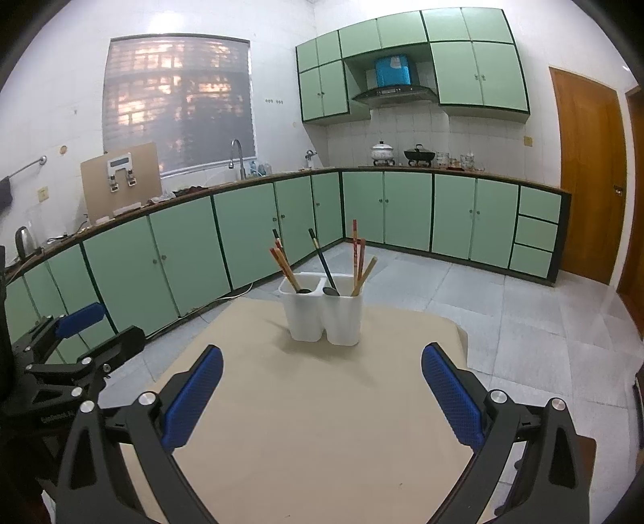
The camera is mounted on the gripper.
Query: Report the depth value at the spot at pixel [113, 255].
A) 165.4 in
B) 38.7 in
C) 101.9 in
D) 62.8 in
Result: B
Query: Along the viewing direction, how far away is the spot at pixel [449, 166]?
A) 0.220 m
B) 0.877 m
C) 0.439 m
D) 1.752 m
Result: D
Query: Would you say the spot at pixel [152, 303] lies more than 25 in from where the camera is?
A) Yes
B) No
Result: A
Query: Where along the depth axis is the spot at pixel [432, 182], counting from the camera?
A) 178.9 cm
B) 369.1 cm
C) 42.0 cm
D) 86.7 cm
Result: A
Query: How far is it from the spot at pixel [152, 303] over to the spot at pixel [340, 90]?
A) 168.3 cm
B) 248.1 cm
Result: B
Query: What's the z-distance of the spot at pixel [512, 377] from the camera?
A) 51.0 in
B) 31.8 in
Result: B
